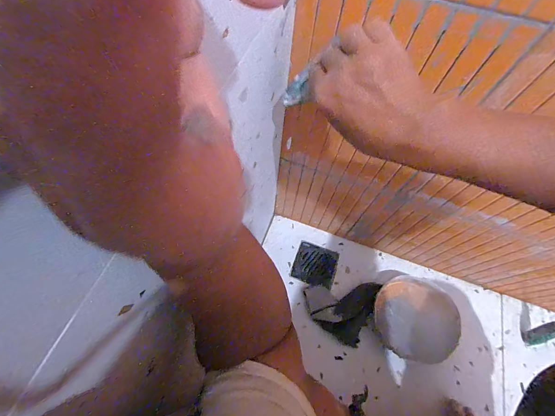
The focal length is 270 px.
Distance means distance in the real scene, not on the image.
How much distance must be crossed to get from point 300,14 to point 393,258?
0.686 meters

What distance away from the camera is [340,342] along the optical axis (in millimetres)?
668

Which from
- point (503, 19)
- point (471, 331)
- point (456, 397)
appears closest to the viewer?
point (503, 19)

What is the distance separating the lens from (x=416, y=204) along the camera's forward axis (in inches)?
21.12

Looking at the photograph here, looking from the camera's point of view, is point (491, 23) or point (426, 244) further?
point (426, 244)

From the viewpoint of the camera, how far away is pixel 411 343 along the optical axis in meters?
0.686

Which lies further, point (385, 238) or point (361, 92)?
point (385, 238)

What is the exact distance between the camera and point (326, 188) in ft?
1.989

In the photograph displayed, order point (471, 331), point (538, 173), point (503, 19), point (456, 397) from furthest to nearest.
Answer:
point (471, 331) → point (456, 397) → point (503, 19) → point (538, 173)

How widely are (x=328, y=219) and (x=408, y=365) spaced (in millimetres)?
398

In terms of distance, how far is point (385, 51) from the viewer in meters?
0.225

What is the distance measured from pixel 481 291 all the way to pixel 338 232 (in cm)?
41.8

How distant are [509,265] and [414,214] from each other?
267 mm

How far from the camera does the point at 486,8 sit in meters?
0.246

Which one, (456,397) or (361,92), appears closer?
(361,92)

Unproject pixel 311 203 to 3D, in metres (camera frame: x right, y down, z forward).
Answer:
(0.087, -0.013, 0.691)

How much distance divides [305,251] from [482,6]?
62.6 centimetres

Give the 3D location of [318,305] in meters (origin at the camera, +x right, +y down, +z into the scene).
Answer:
(0.104, 0.247, 0.699)

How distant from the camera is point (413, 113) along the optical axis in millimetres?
228

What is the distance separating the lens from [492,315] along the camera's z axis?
0.740 meters

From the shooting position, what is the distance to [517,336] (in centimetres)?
72.0

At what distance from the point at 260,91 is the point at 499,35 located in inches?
9.08

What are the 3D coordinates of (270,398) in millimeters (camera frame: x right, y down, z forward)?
(-5, 147, 213)
